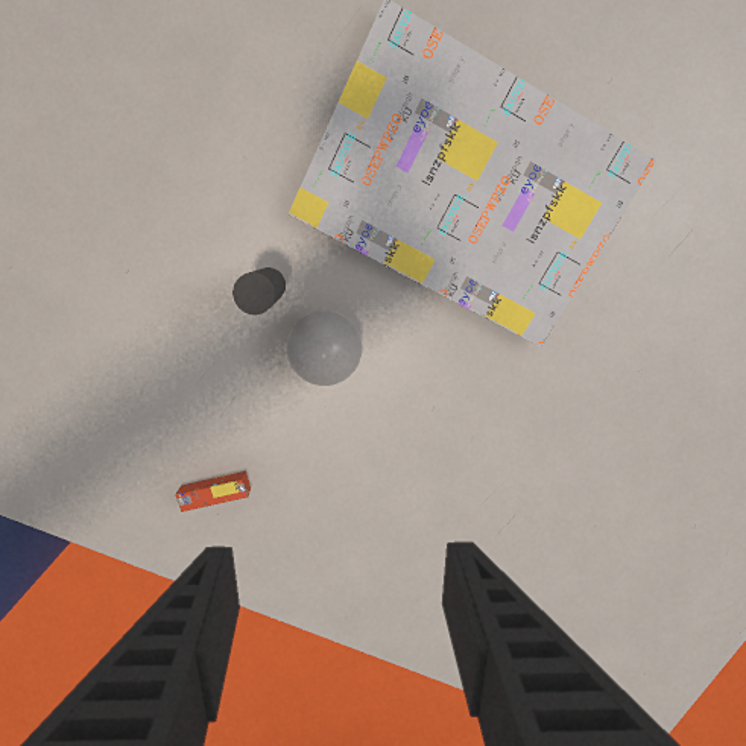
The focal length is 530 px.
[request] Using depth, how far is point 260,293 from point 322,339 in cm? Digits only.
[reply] 5.9
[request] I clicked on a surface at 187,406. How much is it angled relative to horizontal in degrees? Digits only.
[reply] 0
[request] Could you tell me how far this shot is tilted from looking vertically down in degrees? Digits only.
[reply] 14
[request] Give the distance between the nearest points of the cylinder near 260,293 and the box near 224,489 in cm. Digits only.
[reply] 14.5
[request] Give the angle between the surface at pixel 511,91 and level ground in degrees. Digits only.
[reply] 0
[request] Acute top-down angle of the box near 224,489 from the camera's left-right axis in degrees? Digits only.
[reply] 12
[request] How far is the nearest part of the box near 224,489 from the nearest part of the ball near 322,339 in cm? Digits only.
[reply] 10.2
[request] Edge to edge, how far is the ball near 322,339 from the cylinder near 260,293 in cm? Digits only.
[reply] 2.1
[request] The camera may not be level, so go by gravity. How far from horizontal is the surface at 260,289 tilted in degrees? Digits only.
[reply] 0
